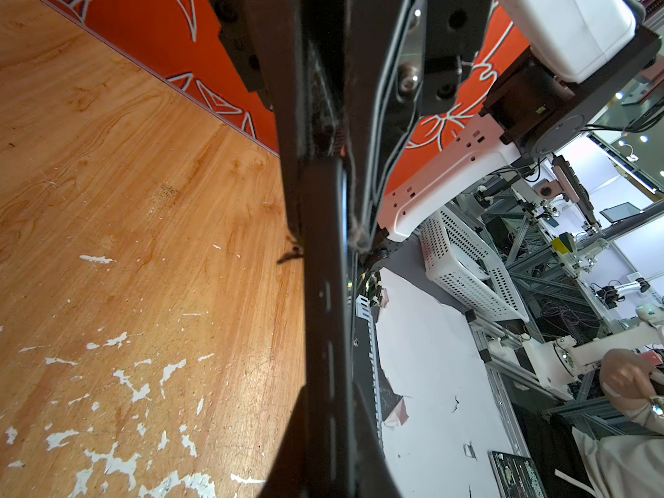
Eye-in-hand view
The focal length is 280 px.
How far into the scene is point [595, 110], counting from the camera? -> 29.4 cm
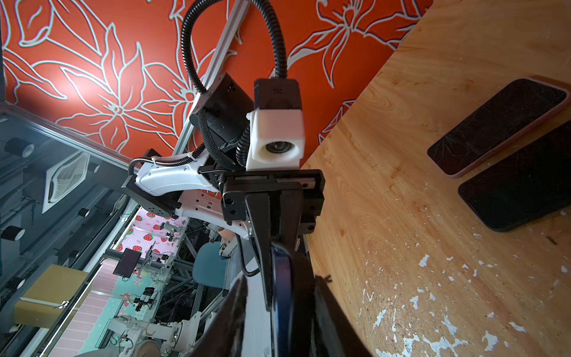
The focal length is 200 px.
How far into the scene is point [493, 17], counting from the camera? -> 37.1 cm
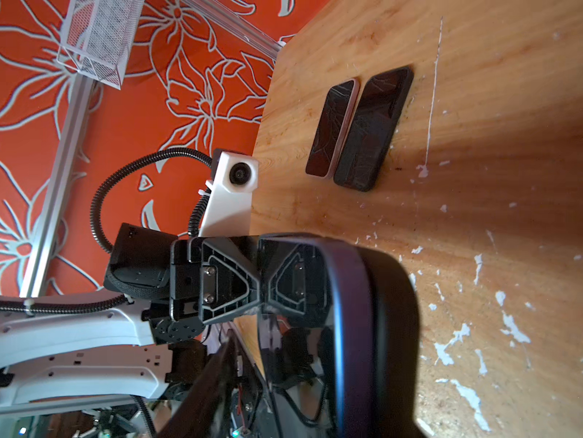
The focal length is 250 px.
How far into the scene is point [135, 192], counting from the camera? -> 64.9 cm
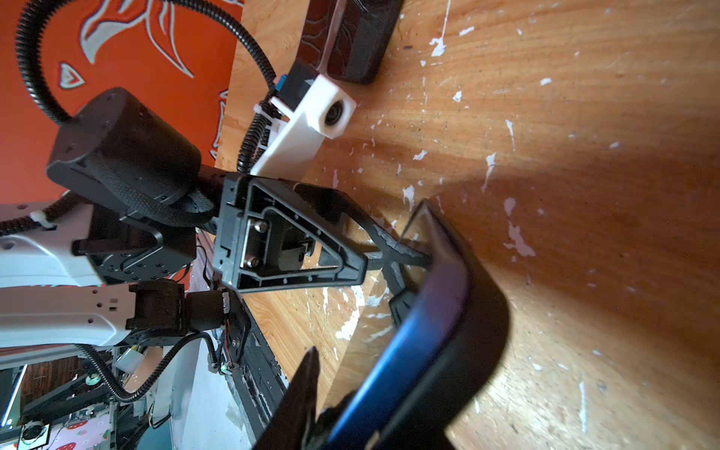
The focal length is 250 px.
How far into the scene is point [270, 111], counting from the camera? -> 18.4 cm
